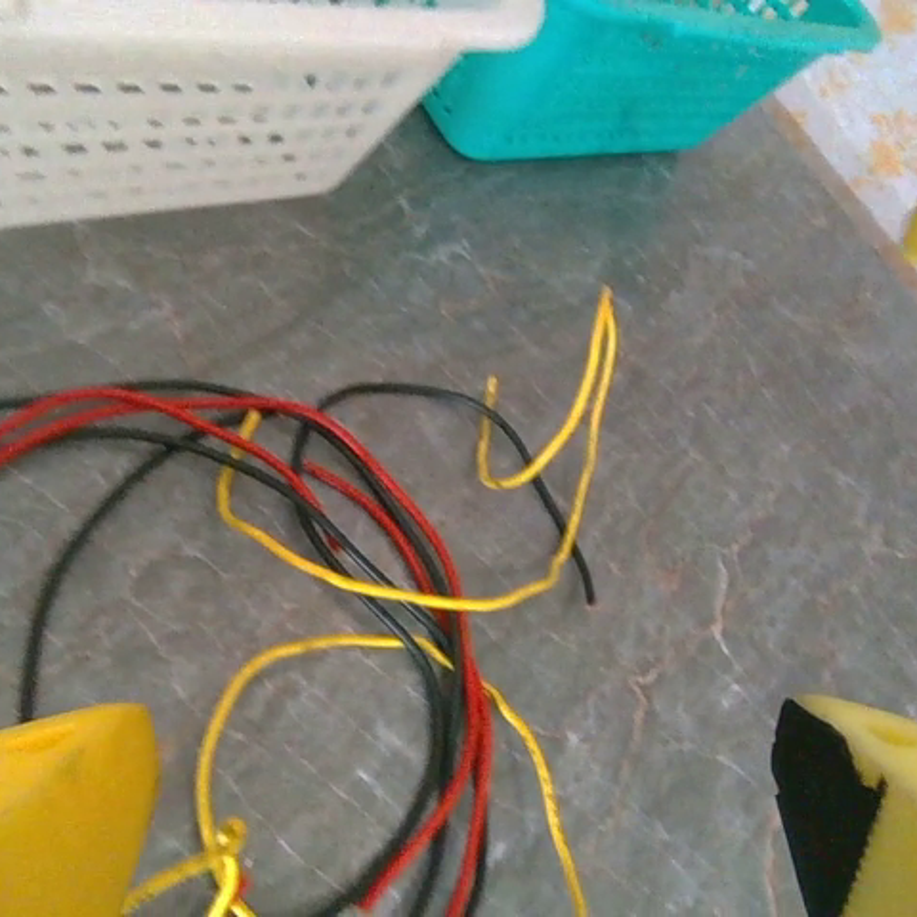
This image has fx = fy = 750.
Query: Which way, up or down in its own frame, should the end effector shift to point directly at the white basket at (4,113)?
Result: Shift up.
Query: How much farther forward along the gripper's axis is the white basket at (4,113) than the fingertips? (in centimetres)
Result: 12.7 cm or so.
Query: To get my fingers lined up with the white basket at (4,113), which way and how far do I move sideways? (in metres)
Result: Estimate: 0.111 m to the left.
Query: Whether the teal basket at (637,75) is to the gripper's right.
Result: Yes
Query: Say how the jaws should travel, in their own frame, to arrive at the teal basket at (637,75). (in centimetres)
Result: Move the gripper 7.6 cm to the right, 8.1 cm up and 30.1 cm forward.
